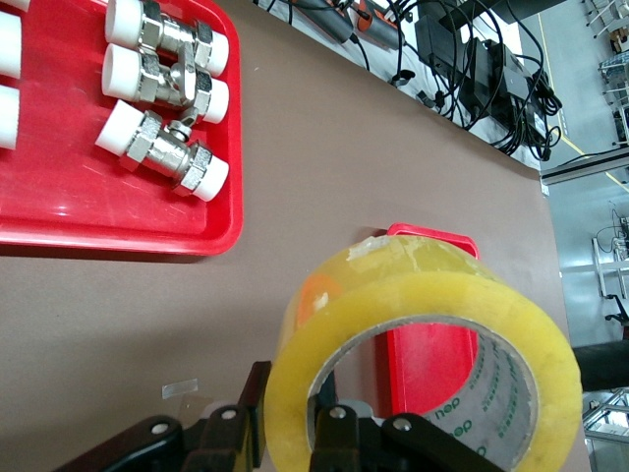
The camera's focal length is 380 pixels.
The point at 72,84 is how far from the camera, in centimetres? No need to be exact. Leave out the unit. 31
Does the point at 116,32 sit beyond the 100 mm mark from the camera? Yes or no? Yes
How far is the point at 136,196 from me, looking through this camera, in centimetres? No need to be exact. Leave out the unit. 33
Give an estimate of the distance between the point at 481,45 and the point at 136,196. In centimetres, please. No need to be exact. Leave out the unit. 82
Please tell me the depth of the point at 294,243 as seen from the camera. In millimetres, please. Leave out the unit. 435
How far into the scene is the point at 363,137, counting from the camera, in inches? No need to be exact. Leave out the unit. 22
